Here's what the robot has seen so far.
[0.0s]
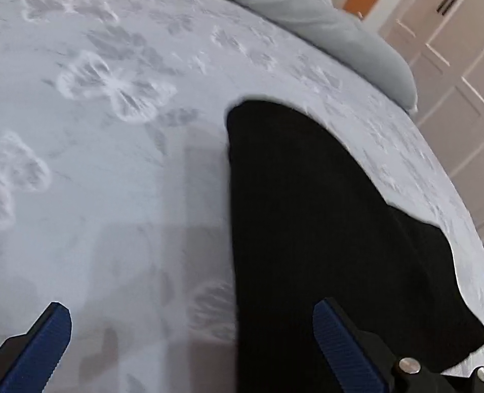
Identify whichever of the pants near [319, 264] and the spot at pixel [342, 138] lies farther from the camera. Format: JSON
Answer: {"value": "spot at pixel [342, 138]"}
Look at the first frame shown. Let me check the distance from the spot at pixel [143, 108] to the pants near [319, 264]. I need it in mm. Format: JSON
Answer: {"value_mm": 203}
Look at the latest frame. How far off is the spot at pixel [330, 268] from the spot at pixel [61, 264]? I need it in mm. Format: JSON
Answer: {"value_mm": 153}
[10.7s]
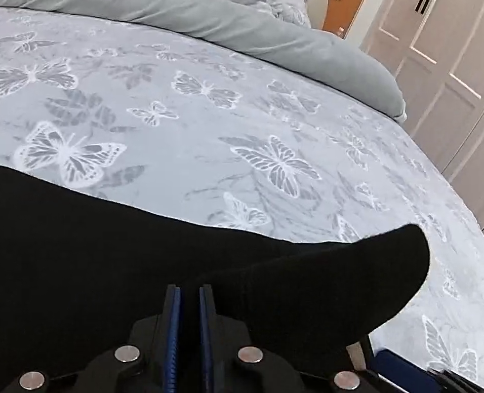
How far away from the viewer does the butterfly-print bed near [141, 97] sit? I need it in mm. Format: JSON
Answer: {"value_mm": 431}
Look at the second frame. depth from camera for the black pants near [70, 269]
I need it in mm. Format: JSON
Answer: {"value_mm": 158}
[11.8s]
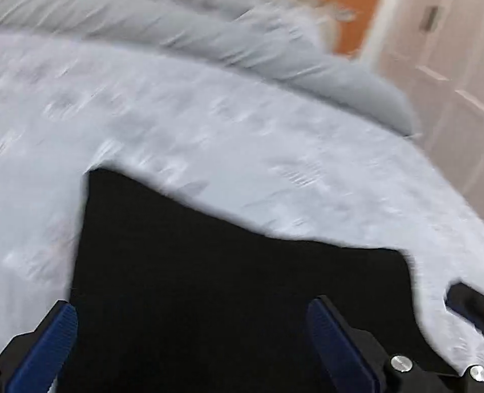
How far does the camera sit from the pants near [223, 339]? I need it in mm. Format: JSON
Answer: {"value_mm": 207}
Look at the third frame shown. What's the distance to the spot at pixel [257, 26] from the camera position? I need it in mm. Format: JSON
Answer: {"value_mm": 1225}
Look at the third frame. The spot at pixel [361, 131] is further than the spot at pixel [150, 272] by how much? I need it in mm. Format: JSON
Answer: {"value_mm": 663}
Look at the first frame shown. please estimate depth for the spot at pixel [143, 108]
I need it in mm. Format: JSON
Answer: {"value_mm": 268}
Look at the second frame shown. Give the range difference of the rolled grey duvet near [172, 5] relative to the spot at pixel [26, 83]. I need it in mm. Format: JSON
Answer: {"value_mm": 418}
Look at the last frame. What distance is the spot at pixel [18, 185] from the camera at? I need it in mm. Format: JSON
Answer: {"value_mm": 259}
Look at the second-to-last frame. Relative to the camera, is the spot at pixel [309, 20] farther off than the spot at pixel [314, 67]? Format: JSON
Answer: {"value": true}
